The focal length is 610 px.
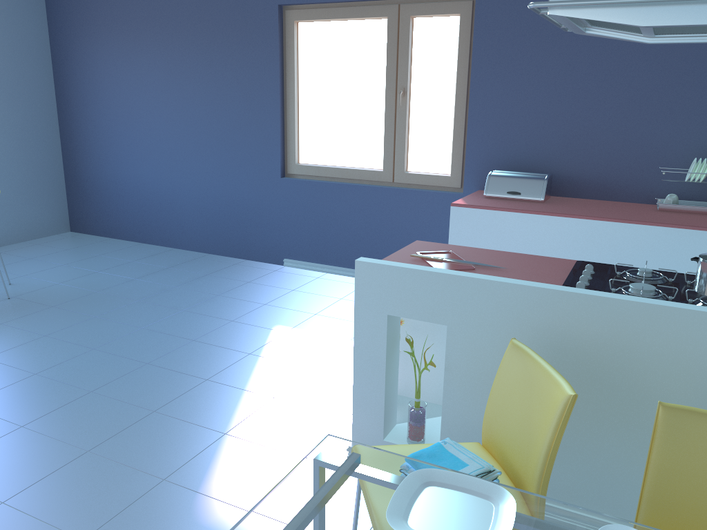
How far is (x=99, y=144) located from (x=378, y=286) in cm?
439

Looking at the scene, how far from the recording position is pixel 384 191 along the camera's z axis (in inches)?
174

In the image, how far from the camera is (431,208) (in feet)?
14.1

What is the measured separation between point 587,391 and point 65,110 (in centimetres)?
542

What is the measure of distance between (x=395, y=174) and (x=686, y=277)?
99.1 inches

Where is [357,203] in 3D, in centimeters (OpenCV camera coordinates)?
(3, -46, 455)

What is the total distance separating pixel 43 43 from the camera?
553cm

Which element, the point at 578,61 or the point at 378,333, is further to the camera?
the point at 578,61

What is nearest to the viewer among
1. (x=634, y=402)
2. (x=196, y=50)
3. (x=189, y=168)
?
(x=634, y=402)

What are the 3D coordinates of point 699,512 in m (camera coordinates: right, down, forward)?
(0.76, 0.54, 1.34)

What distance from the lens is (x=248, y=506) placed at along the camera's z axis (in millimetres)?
2084

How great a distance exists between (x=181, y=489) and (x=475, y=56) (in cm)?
309

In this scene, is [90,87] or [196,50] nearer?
[196,50]

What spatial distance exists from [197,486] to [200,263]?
3030 millimetres

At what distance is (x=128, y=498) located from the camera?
2111 mm

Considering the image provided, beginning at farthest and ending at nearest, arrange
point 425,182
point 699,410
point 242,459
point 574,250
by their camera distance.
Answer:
point 425,182, point 574,250, point 242,459, point 699,410

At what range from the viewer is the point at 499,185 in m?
3.75

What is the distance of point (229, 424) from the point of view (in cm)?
259

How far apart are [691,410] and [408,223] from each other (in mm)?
3131

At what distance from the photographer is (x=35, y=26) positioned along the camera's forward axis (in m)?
5.44

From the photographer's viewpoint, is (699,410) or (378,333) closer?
(699,410)

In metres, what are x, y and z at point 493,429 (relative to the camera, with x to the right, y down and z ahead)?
(0.39, 0.46, 1.73)

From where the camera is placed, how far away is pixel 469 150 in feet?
13.4
